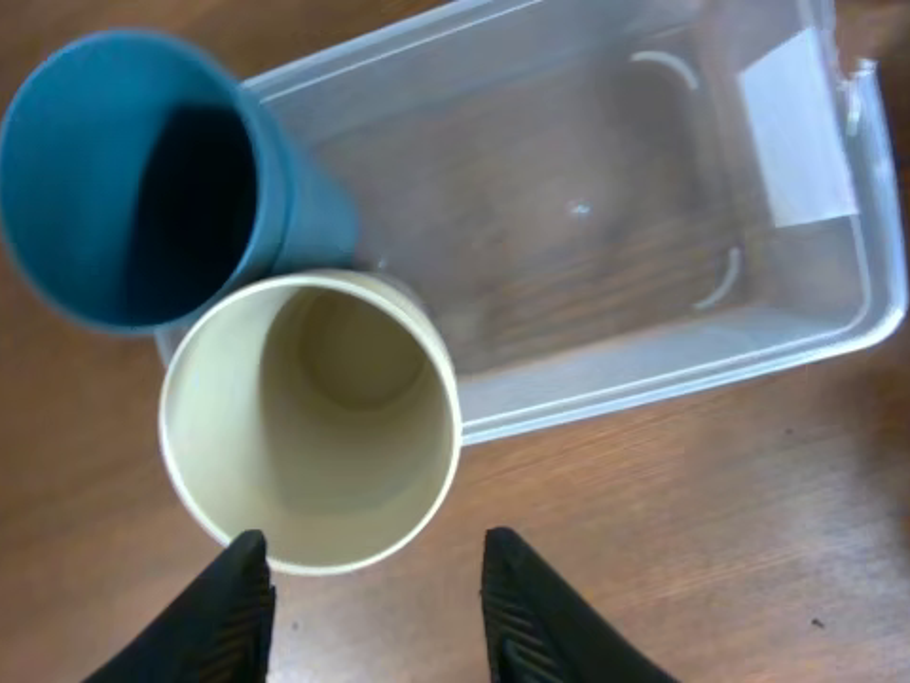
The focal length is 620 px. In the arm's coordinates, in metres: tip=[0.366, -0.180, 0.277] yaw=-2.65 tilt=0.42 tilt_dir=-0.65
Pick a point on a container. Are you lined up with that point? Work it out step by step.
Container: at (611, 162)
Where the gripper would land: (466, 363)
Offset right in the picture ≈ 0.080 m
Offset up in the picture ≈ 0.117 m
Picture right, in the arm's axes = (cos(yaw), sin(yaw)) = (cos(-2.65), sin(-2.65)) = (-0.882, -0.472)
Picture up, in the arm's axes = (-sin(yaw), cos(yaw)) = (0.472, -0.882)
Move = offset right × picture right + offset up × picture up = 0.080 × (-0.882, -0.472) + 0.117 × (0.472, -0.882) = (-0.015, -0.141) m
Target = tip + move = (0.366, -0.180) + (-0.015, -0.141) = (0.351, -0.321) m
Distance to move = √((-0.015)² + (-0.141)²) = 0.142 m
Lined up (within 0.02 m)? 0.142 ≥ 0.02, so no
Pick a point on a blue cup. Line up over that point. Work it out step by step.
Blue cup: at (163, 202)
Where the gripper would land: (466, 363)
Offset right in the picture ≈ -0.126 m
Offset up in the picture ≈ 0.080 m
Picture right, in the arm's axes = (cos(yaw), sin(yaw)) = (cos(-2.65), sin(-2.65)) = (-0.882, -0.472)
Picture up, in the arm's axes = (-sin(yaw), cos(yaw)) = (0.472, -0.882)
Move = offset right × picture right + offset up × picture up = -0.126 × (-0.882, -0.472) + 0.080 × (0.472, -0.882) = (0.149, -0.011) m
Target = tip + move = (0.366, -0.180) + (0.149, -0.011) = (0.515, -0.191) m
Distance to move = √(0.149² + (-0.011)²) = 0.149 m
Lined up to begin with (within 0.02 m)? 0.149 ≥ 0.02, so no
